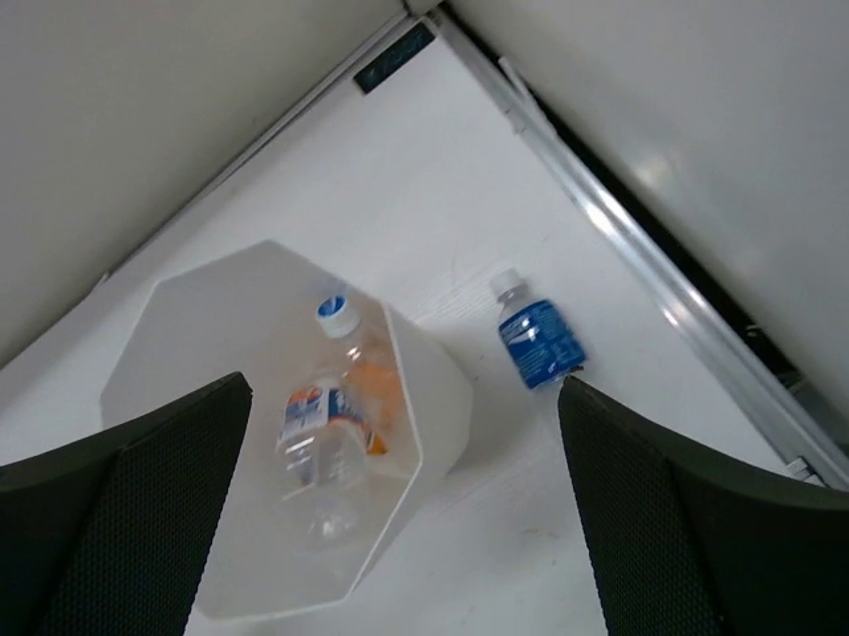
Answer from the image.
Seen from the wrist camera, the orange bottle at (380, 392) is offset from the fingertips by 41 mm to the left.
Horizontally, the white cap at (338, 316) is offset from the gripper to the left.
Compared with the fingertips, the red-white-blue-label bottle at (307, 410) sits off to the side by 94 mm to the left.
